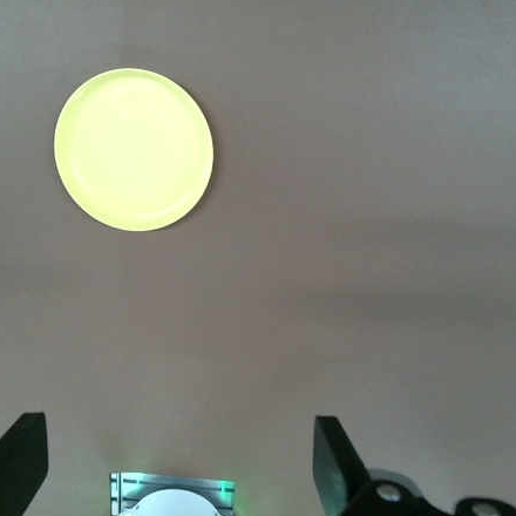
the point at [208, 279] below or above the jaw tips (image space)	above
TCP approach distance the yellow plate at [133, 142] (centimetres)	40
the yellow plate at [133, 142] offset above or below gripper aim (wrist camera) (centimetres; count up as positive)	16
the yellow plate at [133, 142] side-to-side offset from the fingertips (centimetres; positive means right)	-8
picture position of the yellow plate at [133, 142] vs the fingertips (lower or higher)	higher
